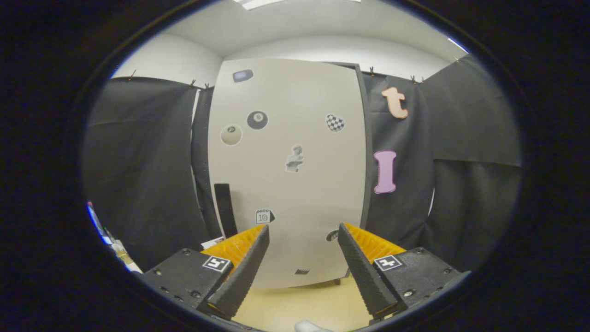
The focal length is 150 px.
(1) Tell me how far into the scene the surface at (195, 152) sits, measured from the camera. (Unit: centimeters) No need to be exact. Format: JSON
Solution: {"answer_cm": 91}
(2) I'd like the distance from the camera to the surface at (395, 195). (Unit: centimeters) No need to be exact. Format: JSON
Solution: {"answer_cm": 81}
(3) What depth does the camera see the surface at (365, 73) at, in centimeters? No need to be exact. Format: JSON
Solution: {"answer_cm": 77}
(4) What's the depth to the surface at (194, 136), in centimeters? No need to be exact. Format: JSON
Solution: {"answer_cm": 90}
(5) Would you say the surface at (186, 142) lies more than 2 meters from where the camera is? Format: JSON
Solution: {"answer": false}
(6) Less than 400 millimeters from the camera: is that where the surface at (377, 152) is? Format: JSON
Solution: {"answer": false}
